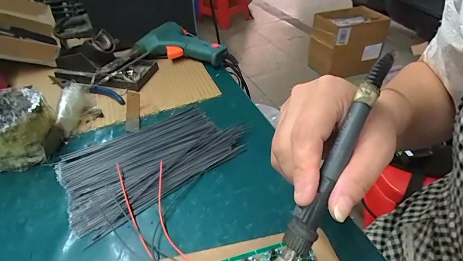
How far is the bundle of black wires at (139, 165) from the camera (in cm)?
34.7
